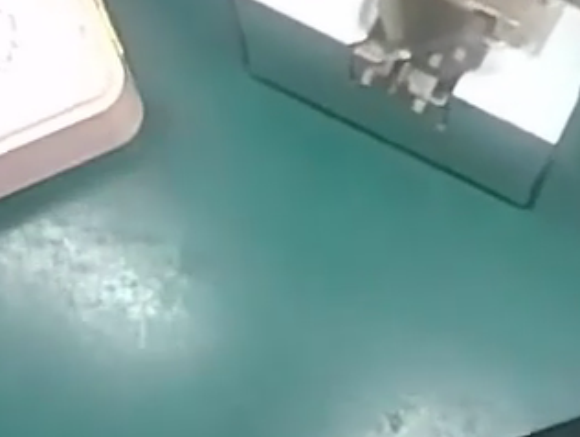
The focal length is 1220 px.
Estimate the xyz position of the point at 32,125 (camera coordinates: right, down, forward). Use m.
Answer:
(-0.091, -0.033, 0.443)

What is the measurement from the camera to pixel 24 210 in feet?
1.600

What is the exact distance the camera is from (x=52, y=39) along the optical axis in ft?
1.481

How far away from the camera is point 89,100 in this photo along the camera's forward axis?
446 millimetres

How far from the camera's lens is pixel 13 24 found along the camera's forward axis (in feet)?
1.492

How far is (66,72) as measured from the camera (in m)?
0.449

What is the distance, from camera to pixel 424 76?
16.08 inches

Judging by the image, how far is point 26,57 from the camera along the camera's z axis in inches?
17.80

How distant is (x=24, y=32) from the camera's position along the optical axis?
1.486ft

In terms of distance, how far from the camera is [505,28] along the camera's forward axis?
39.6cm
